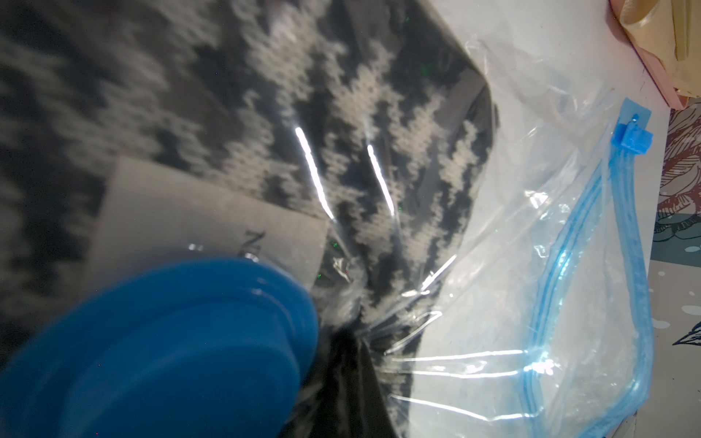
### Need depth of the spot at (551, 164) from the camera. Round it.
It's about 0.19 m away.

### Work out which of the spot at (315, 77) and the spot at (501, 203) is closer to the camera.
The spot at (315, 77).

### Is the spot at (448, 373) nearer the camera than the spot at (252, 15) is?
No

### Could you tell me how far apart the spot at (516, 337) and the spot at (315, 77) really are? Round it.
Around 0.21 m, point to point.

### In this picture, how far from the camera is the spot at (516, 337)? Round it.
I'd estimate 0.18 m.

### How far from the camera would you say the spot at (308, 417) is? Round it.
0.09 m, roughly.

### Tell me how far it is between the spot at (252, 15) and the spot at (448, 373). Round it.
That's roughly 0.18 m.

